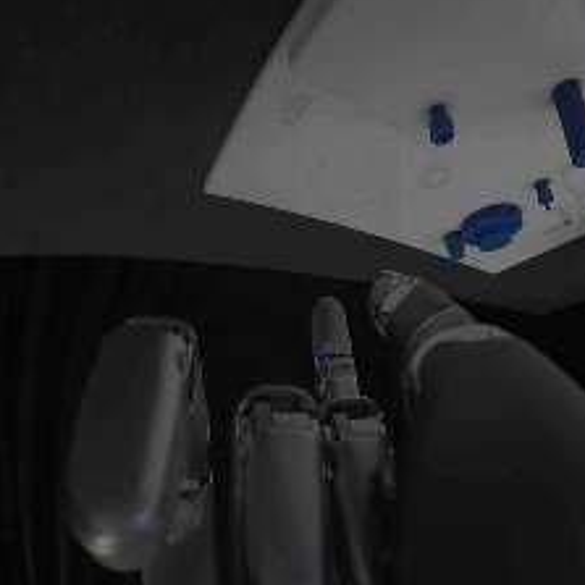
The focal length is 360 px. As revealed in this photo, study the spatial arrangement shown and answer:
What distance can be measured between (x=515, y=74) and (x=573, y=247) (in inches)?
13.65

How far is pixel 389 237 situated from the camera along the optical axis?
32.8cm

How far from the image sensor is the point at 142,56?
0.523 ft

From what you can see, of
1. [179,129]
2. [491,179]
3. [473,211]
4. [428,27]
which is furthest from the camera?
[473,211]

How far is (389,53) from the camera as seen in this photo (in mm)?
141

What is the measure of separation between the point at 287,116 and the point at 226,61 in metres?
0.041

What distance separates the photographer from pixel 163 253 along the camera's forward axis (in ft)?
1.042

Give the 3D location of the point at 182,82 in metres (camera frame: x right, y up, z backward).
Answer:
(-0.061, 0.087, -0.177)

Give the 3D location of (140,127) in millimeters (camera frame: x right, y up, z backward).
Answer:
(-90, 77, -197)

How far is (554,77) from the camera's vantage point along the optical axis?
0.137 metres

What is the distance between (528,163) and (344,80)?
16.7 centimetres

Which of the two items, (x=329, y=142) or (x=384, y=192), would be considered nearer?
(x=329, y=142)

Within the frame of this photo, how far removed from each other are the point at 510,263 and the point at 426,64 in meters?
0.350

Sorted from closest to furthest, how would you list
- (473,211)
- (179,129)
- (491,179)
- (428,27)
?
(428,27)
(179,129)
(491,179)
(473,211)

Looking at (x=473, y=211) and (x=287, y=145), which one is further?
(x=473, y=211)

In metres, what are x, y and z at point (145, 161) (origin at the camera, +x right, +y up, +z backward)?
(-0.095, 0.067, -0.220)

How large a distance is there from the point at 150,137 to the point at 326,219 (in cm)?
14.6

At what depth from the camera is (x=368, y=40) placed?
0.447 feet

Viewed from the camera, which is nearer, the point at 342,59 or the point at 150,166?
the point at 342,59

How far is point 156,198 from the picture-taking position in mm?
253

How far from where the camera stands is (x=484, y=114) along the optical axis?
0.168 metres

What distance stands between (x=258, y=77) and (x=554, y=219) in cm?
31.2

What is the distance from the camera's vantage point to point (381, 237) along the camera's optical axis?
1.110 feet
